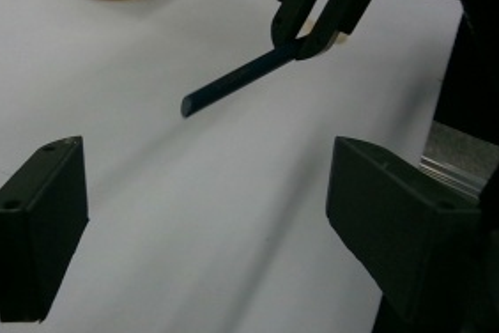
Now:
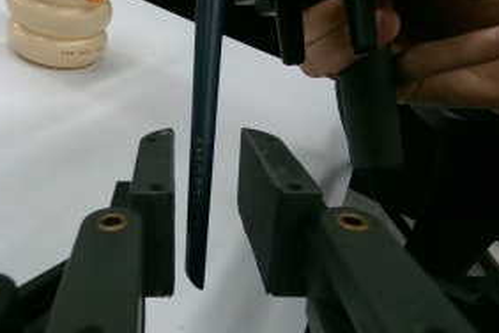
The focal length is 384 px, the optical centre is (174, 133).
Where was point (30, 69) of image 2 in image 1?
[88, 2]
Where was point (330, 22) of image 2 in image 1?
out of view
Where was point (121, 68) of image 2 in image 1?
out of view
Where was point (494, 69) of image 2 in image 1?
out of view
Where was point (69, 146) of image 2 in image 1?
[137, 74]
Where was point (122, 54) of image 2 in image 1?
out of view
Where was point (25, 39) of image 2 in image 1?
out of view
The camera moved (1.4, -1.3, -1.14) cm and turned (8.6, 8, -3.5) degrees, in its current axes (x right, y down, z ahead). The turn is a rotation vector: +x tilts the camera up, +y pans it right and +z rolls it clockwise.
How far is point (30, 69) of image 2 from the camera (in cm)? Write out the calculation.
Match in image 1: (88, 2)
Lens distortion: small
Corrected for the turn = (88, 2) rotated by (-8.6, -8, 3.5) degrees = (41, 53)
Disparity in y = 53 - 69 = -16 px
Pixels from centre = 53 - 133 = -80 px
Depth = (focal length * move down - pixels from centre * move ahead) / disparity = (384 * (-1.3) - (-80) * (-1.14)) / (-16) = (-499.2 - 91.2) / (-16) = -590.4 / (-16) = 36.9 cm
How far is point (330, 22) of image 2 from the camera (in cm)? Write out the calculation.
Match in image 1: out of view, so can't triangulate
Depth: about 17.6 cm
